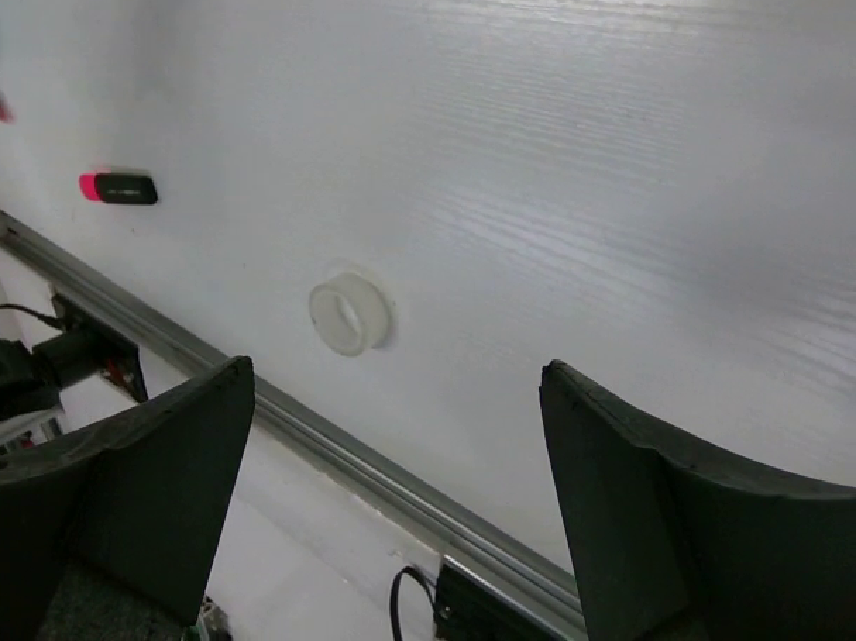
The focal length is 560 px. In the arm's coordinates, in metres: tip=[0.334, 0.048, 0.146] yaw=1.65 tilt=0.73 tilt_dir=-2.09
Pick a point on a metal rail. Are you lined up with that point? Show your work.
Metal rail: pixel (504, 564)
Going straight down, the gripper lands at: (585, 229)
Gap right in the image ≈ -0.025 m
Gap up in the image ≈ -0.250 m
Image right, in the arm's axes = (cos(yaw), sin(yaw)) = (cos(1.65), sin(1.65)) = (-0.079, 0.997)
Image up, in the arm's axes = (-sin(yaw), cos(yaw)) = (-0.997, -0.079)
Move = gap right * image right + gap up * image up = -0.025 * (-0.079, 0.997) + (-0.250) * (-0.997, -0.079) = (0.251, -0.005) m
Target = tip + move = (0.334, 0.048) + (0.251, -0.005) = (0.585, 0.043) m
Length of the move = sqrt(0.251^2 + (-0.005)^2) = 0.251 m
Lined up (within 0.02 m)? 0.251 >= 0.02, so no
